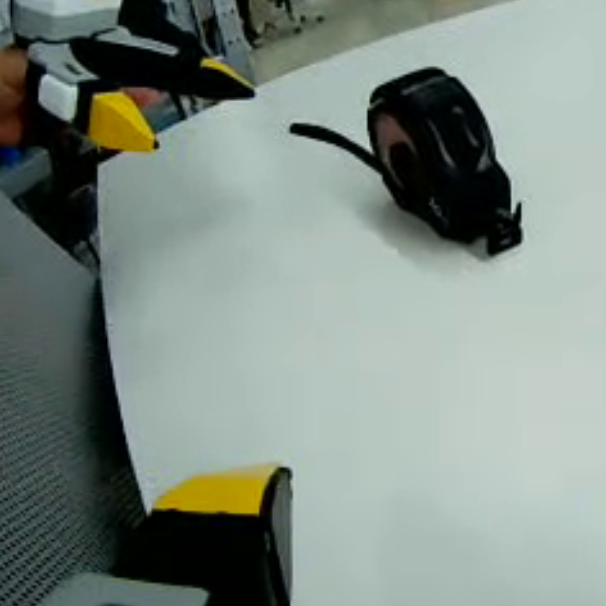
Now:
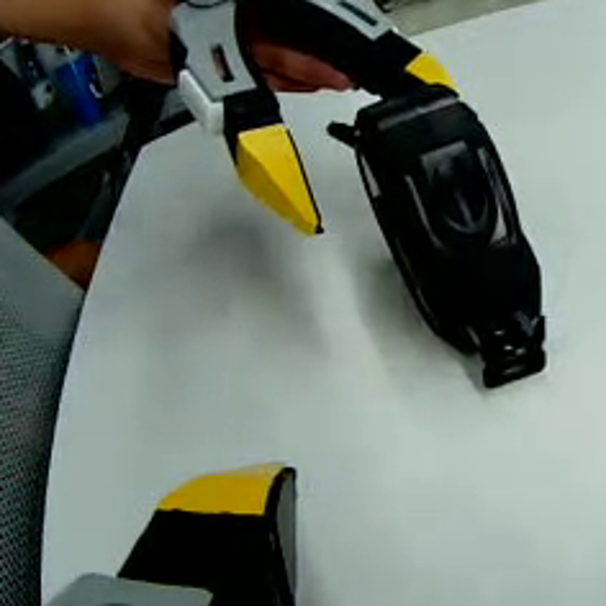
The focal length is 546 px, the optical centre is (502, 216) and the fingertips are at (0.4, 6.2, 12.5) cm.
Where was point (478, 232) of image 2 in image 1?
[474, 157]
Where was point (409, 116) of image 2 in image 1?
[423, 85]
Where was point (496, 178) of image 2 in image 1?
[481, 123]
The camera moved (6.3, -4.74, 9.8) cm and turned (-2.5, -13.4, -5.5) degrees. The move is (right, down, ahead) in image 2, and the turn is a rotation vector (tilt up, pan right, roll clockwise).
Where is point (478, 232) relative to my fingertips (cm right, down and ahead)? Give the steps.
In image 1: (474, 157)
Lens distortion: small
With the camera's turn undone = (474, 157) rotated by (2.5, 13.4, 5.5) degrees = (610, 135)
Disparity in x = 610 - 478 = 132 px
Pixels from centre = 610 - 502 = 108 px
Depth = (focal length * move right - pixels from centre * move ahead) / disparity = (546 * 6.3 - 108 * 9.8) / 132 = (3439.8 - 1058.4) / 132 = 2381.4 / 132 = 18.0 cm
Right of the camera = (x - centre x) * depth / focal length = (478 - 502) * 18.0 / 546 = -0.8 cm
Down from the camera = (y - centre y) * depth / focal length = (232 - 216) * 18.0 / 546 = 0.5 cm
From the fingertips = (right, down, depth) - fingertips = (-0.8, 0.5, 18.0) - (0.4, 6.2, 12.5) = (-1.2, -5.7, 5.5) cm
Between the fingers? no
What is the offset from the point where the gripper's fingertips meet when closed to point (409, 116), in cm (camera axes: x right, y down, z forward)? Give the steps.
In image 1: (423, 85)
Lens distortion: small
With the camera's turn undone = (423, 85) rotated by (2.5, 13.4, 5.5) degrees = (565, 59)
Disparity in x = 565 - 409 = 156 px
Pixels from centre = 565 - 502 = 63 px
Depth = (focal length * move right - pixels from centre * move ahead) / disparity = (546 * 6.3 - 63 * 9.8) / 156 = (3439.8 - 617.4) / 156 = 2822.4 / 156 = 18.1 cm
Right of the camera = (x - centre x) * depth / focal length = (409 - 502) * 18.1 / 546 = -3.1 cm
Down from the camera = (y - centre y) * depth / focal length = (116 - 216) * 18.1 / 546 = -3.3 cm
From the fingertips = (right, down, depth) - fingertips = (-3.1, -3.3, 18.1) - (0.4, 6.2, 12.5) = (-3.5, -9.5, 5.6) cm
Between the fingers? no
